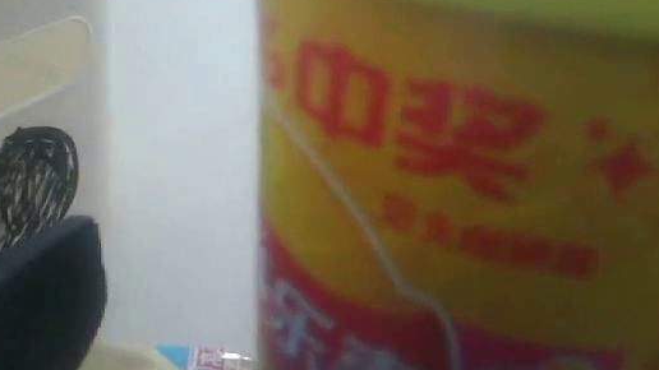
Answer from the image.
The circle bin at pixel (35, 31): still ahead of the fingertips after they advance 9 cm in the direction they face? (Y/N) Y.
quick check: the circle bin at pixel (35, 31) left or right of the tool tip Left!
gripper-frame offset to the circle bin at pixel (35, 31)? 12.3 cm to the left, then 2.0 cm up, then 12.5 cm forward.
